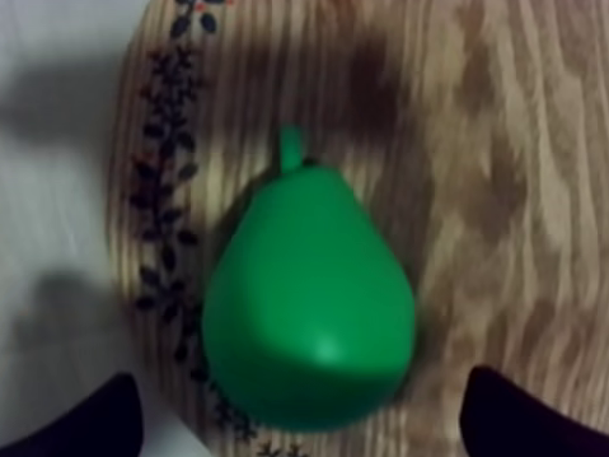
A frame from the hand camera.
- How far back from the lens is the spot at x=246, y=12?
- The spot at x=246, y=12 sits about 6.7 in away.
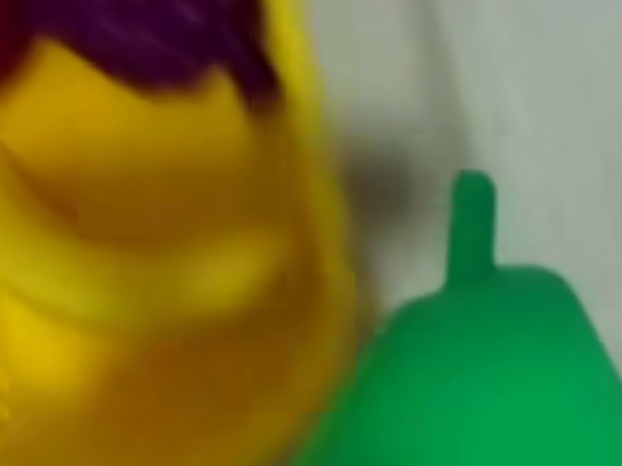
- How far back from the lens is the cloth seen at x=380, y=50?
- The cloth seen at x=380, y=50 sits about 12.3 in away.
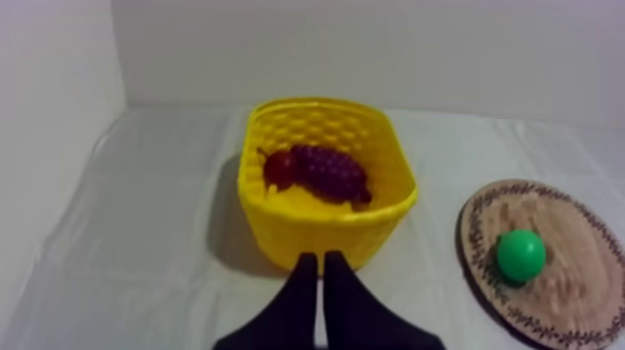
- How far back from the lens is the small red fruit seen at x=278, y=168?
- The small red fruit seen at x=278, y=168 sits about 19.9 in away.
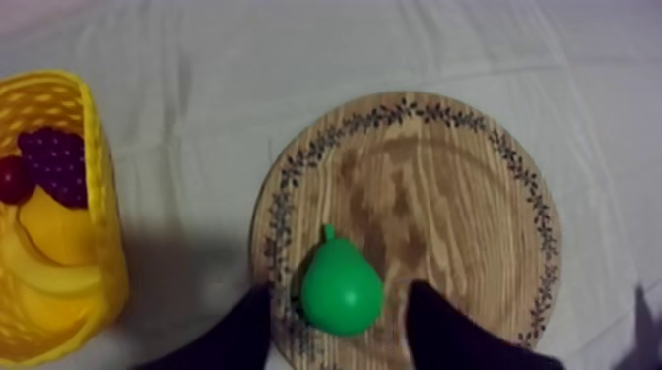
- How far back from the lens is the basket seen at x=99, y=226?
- The basket seen at x=99, y=226 sits about 9.4 in away.
